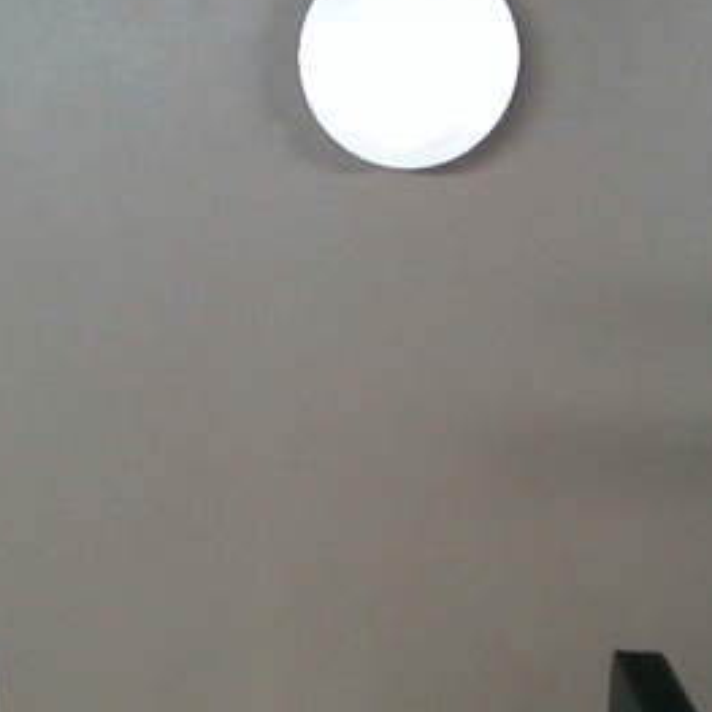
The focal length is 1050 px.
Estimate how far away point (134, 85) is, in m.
0.624
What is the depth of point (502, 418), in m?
0.646
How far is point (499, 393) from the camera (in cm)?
64.4
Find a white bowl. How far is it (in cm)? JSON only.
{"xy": [410, 52], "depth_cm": 61.1}
